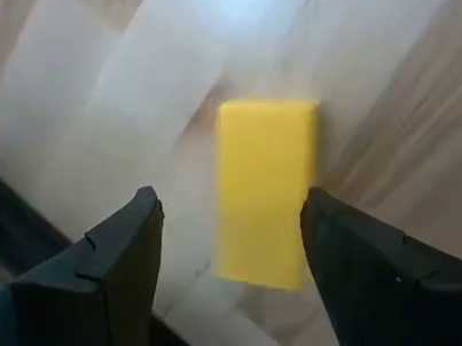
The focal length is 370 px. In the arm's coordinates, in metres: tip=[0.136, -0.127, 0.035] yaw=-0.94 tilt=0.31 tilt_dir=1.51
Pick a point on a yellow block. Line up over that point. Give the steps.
Yellow block: pixel (267, 127)
Going straight down, the gripper lands at: (240, 187)
Offset right in the picture ≈ 0.009 m
Offset up in the picture ≈ 0.022 m
Picture right, in the arm's axes = (cos(yaw), sin(yaw)) = (cos(-0.94), sin(-0.94)) = (0.590, -0.808)
Picture up, in the arm's axes = (-sin(yaw), cos(yaw)) = (0.808, 0.590)
Move = offset right × picture right + offset up × picture up = 0.009 × (0.590, -0.808) + 0.022 × (0.808, 0.590) = (0.023, 0.006) m
Goal = tip + move = (0.136, -0.127) + (0.023, 0.006) = (0.159, -0.121) m
Distance to move = √(0.023² + 0.006²) = 0.024 m
Lined up already (within 0.02 m)? 0.024 ≥ 0.02, so no
